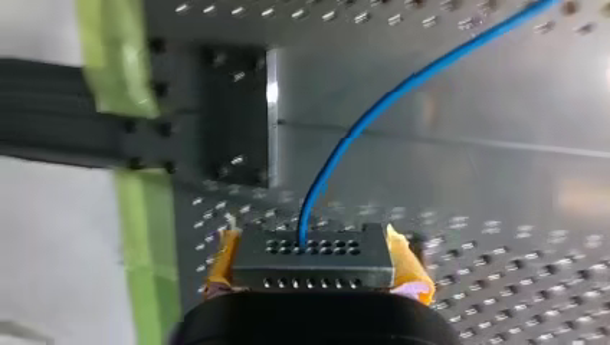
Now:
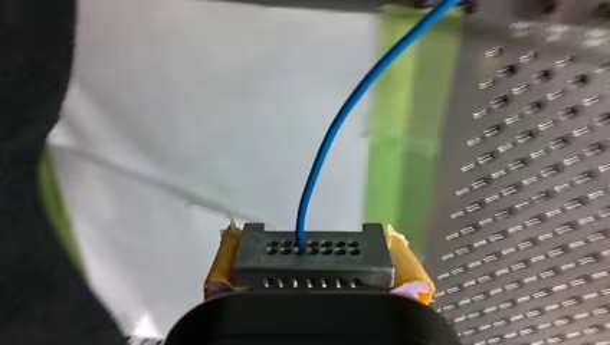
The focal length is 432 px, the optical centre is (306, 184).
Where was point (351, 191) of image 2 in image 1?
[122, 311]
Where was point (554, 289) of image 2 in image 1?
out of view
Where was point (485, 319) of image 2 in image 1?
out of view
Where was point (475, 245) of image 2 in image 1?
out of view
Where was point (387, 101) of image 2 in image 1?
[132, 236]
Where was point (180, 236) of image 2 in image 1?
out of view
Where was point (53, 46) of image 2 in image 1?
out of view
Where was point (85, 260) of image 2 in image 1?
out of view
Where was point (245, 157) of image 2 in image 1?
[32, 282]
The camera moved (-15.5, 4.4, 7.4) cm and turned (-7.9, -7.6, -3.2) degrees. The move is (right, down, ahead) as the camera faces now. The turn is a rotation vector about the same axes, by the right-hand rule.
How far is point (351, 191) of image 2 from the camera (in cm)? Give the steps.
In image 1: (122, 311)
Lens distortion: small
Corrected for the turn = (122, 311) rotated by (7.9, 7.6, 3.2) degrees = (186, 236)
Shift in x = 186 - 351 = -165 px
Pixels from centre = 186 - 306 = -120 px
Depth = (focal length * move right - pixels from centre * move ahead) / shift = (432 * (-15.5) - (-120) * 7.4) / (-165) = (-6696 - (-888)) / (-165) = -5808 / (-165) = 35.2 cm
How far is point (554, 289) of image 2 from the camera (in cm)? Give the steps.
In image 1: out of view, so can't triangulate
Depth by eye ~ 32.2 cm
